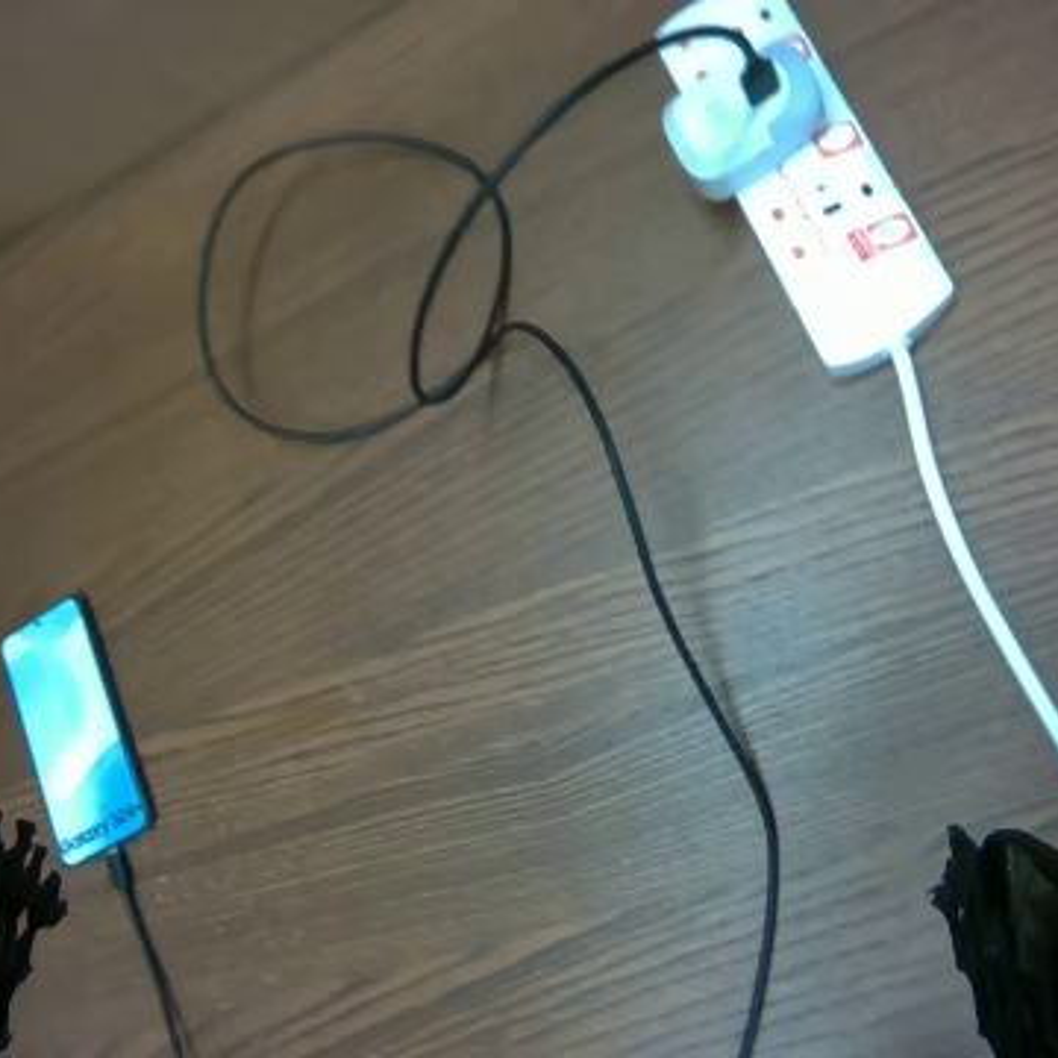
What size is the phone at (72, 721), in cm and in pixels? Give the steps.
Physical size ≈ 15.4 cm
Endpoints: (41, 615), (109, 846)
Size in the image = √((109 − 41)² + (846 − 615)²) = 241 px
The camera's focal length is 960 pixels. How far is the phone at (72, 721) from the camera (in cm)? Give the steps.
Depth = focal length × physical size ÷ size in the image = 960 × 15.4 ÷ 241 = 61.3 cm
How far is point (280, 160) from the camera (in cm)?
59.5
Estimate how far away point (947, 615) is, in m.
0.426
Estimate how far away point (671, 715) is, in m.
0.467
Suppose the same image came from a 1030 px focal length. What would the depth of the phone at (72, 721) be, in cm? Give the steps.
Depth = focal length × physical size ÷ size in the image = 1030 × 15.4 ÷ 241 = 65.8 cm
